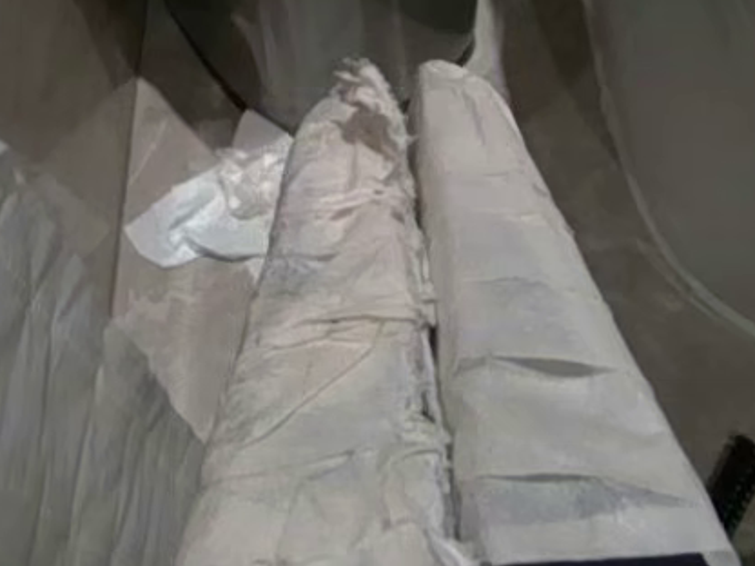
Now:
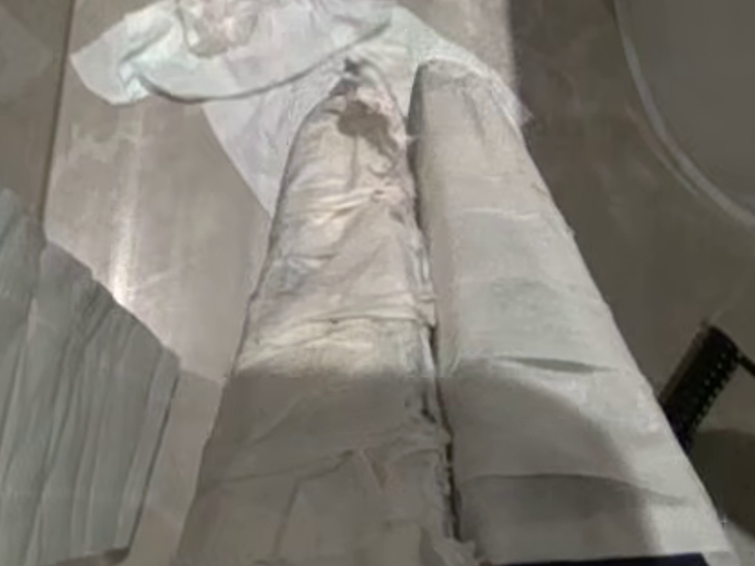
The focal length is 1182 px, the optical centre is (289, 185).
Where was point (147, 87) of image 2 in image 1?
[195, 250]
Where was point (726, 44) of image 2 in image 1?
[712, 164]
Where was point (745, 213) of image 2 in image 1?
out of view
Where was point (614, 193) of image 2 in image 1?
[632, 318]
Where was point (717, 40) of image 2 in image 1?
[704, 163]
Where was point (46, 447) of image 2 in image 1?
[115, 514]
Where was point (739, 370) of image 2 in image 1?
out of view
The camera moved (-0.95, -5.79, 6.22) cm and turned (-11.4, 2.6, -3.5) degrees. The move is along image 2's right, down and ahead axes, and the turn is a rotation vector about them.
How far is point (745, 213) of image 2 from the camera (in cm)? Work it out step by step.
Same point in image 1: out of view, so can't triangulate
Depth: about 68.8 cm
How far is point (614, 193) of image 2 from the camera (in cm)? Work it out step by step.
Same point in image 1: (632, 318)
Lens distortion: small
Corrected for the turn = (632, 318) rotated by (11.4, -2.6, 3.5) degrees = (572, 101)
Disparity in y = 101 - 193 = -92 px
Pixels from centre = 101 - 185 = -84 px
Depth = (focal length * move down - pixels from centre * move ahead) / disparity = (1182 * (-5.79) - (-84) * 6.22) / (-92) = (-6843.78 - (-522.48)) / (-92) = -6321.3 / (-92) = 68.7 cm
